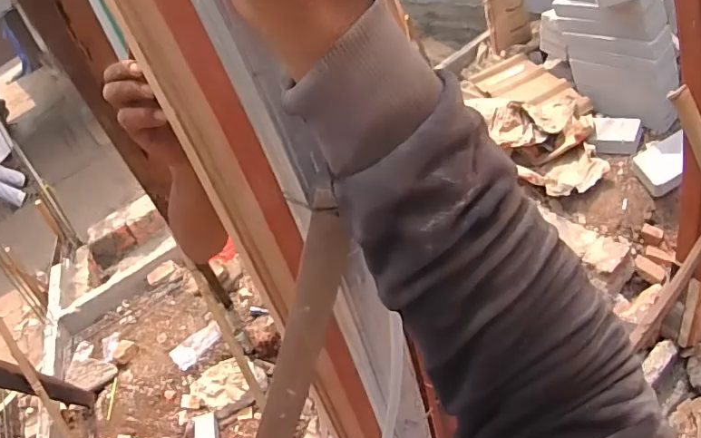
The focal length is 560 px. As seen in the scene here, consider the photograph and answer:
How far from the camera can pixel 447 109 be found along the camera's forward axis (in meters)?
0.233

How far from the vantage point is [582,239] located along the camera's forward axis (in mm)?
2334

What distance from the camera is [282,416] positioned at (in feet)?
1.304

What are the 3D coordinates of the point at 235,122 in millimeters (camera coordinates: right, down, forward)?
(-85, -72, 404)

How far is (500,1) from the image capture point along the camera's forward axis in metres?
3.252

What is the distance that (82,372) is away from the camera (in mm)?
2387

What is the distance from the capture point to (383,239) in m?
0.268

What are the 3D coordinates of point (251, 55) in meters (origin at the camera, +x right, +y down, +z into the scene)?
(-0.051, -0.087, 0.286)

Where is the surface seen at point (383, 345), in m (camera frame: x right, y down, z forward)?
(0.028, 0.096, 0.424)

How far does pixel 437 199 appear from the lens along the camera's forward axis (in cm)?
24.2

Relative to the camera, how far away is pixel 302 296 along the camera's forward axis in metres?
0.364

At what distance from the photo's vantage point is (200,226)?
26.09 inches
